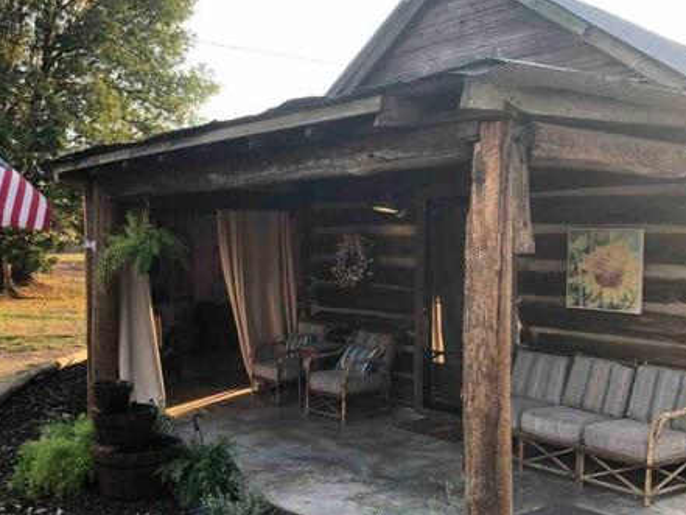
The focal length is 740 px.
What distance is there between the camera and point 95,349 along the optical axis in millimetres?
7141

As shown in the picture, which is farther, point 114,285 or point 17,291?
point 17,291

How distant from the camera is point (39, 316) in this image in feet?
54.1

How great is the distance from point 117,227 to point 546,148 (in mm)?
4702

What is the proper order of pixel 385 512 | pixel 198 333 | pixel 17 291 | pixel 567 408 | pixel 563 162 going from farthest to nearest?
pixel 17 291, pixel 198 333, pixel 567 408, pixel 385 512, pixel 563 162

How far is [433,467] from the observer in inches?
228

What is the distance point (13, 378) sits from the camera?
934 centimetres

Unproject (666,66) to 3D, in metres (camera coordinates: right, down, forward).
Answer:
(2.71, -1.60, 6.22)

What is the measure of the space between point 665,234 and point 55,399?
6.53 m

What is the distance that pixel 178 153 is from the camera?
584 cm

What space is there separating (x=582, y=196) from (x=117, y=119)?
1382 cm

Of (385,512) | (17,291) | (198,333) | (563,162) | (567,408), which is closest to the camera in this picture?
(563,162)

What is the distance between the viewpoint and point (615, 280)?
236 inches

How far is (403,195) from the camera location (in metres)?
7.71

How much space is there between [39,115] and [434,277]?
1220 cm

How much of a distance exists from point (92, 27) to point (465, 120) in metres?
15.6

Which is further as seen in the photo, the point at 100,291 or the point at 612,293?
the point at 100,291

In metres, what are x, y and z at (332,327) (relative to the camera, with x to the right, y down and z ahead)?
(-0.13, 0.82, 8.55)

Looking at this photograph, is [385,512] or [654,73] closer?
[385,512]

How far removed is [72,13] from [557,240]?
14983 mm

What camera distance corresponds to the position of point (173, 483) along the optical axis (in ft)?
16.6

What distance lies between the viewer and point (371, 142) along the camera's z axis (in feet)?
13.9

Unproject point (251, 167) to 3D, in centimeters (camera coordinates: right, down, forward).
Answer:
(-66, -64, 532)
